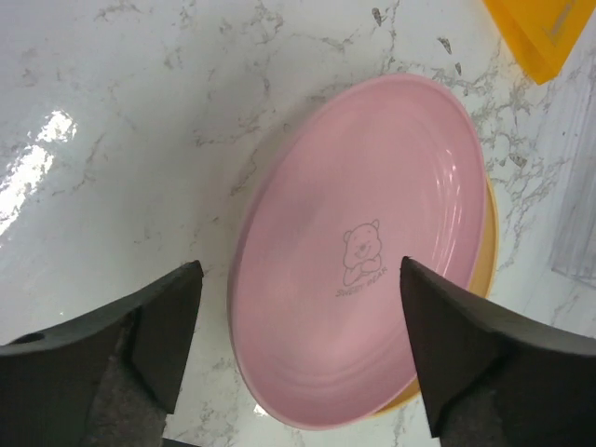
Prompt: From the camera's point of view, which is nearer: the surface at (459, 203) or the surface at (75, 19)? Answer in a sentence.
Response: The closer one is the surface at (75, 19).

Prompt: From the camera's viewpoint, is the surface at (91, 378) closer in than the surface at (335, 226)?
Response: yes

Prompt: Measure how far the surface at (281, 112) and the surface at (335, 226) are from each other. Tell me briefly.
Response: Around 2.9in.

Prompt: Quick one: depth of the surface at (281, 112)? Tell me briefly.
Response: Close to 8.1in.

